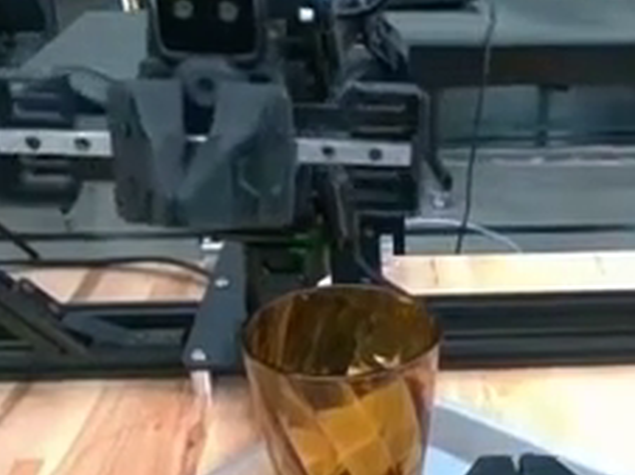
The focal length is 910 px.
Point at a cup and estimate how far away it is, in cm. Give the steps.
Pixel: (344, 423)
Endpoints: (262, 424), (428, 424)
Size in pixels = 428 − 262 = 166 px
Real size ≈ 7.3 cm
Depth = focal length × real size ÷ size in pixels = 910 × 7.3 ÷ 166 = 40.0 cm
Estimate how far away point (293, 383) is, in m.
0.375
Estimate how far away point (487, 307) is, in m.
0.641
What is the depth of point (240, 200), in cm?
36.5
